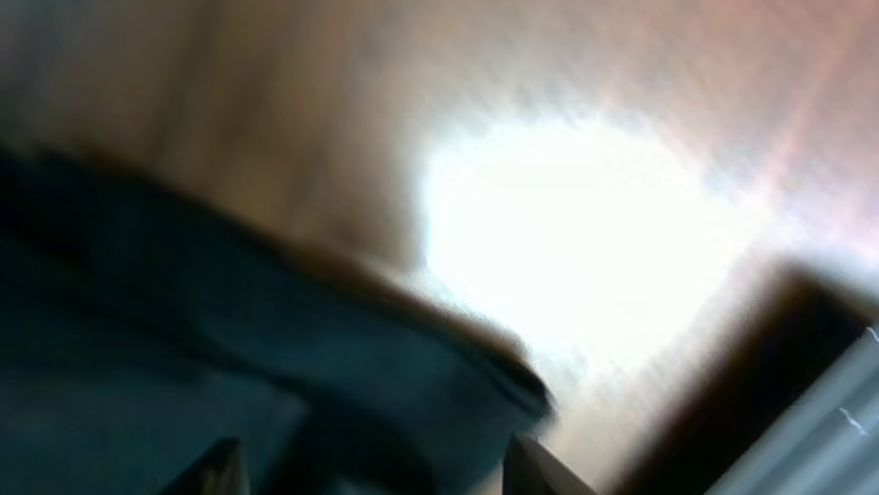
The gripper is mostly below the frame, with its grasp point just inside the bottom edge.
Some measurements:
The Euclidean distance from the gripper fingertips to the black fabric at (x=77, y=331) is 73mm.
